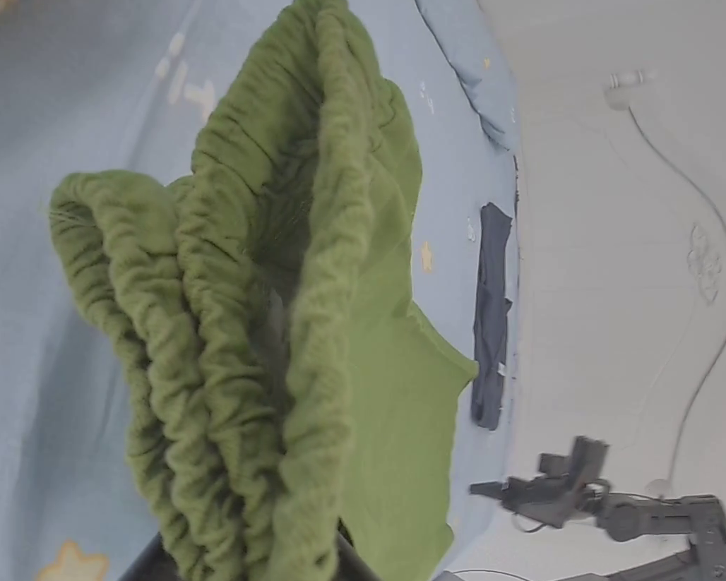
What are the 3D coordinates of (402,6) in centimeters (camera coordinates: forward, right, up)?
(49.1, 8.7, 42.5)

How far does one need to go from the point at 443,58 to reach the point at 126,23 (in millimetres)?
663

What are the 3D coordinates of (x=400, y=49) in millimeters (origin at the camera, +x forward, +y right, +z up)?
(441, 64, 308)

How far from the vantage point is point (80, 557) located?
0.321ft

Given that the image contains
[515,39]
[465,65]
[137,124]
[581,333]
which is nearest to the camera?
[137,124]

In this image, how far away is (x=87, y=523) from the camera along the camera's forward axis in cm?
10.4

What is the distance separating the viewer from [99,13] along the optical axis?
0.378ft

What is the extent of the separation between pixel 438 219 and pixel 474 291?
7.52 inches

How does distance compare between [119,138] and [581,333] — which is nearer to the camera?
[119,138]

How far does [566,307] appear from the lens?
3.410 feet

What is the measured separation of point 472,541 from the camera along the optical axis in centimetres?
71.2

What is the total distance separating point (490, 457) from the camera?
0.776 metres

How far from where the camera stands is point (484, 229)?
69.6 centimetres

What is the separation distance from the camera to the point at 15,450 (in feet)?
0.274

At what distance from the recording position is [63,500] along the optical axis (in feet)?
0.317

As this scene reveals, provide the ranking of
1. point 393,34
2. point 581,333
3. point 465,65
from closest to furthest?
point 393,34 → point 465,65 → point 581,333

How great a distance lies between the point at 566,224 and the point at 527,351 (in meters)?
0.404

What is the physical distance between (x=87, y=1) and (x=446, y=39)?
688 millimetres

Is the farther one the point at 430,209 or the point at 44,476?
the point at 430,209

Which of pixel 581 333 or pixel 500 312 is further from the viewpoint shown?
pixel 581 333

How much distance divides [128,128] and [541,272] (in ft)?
3.837

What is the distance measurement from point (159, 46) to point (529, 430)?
1115 mm

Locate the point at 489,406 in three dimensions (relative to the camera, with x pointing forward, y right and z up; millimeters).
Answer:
(655, 233, -201)
